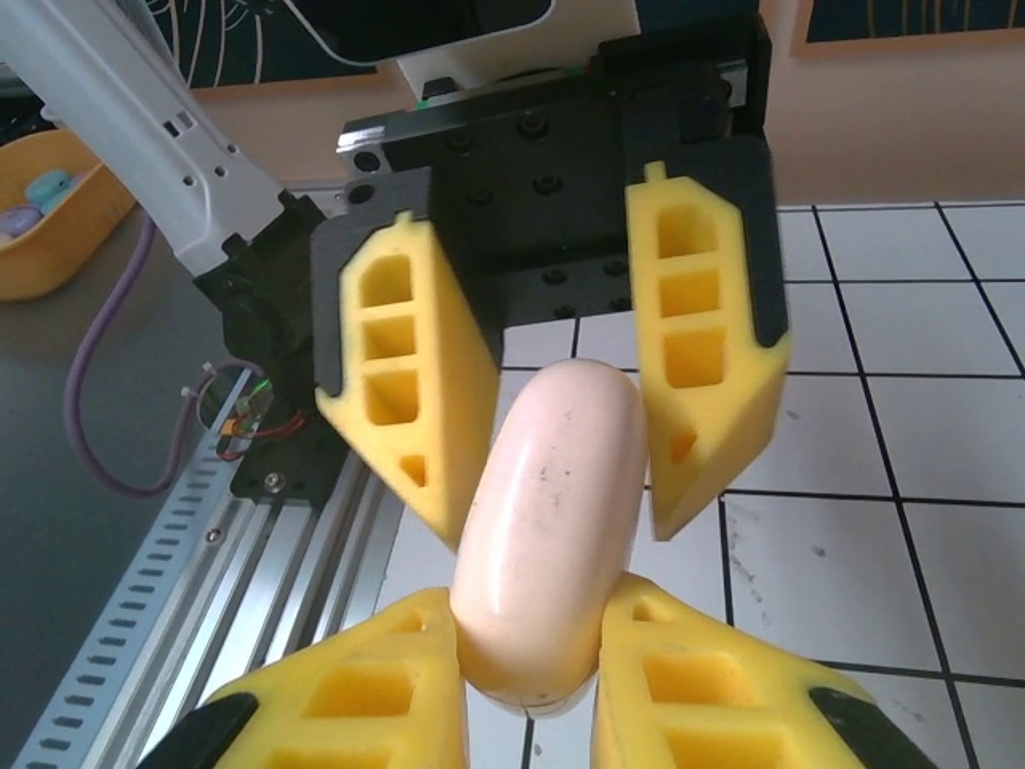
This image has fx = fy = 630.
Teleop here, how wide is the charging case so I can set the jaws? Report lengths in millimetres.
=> About 22 mm across.
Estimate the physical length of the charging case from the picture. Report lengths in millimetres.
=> Probably 49 mm.
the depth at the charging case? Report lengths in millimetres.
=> I'd estimate 81 mm.
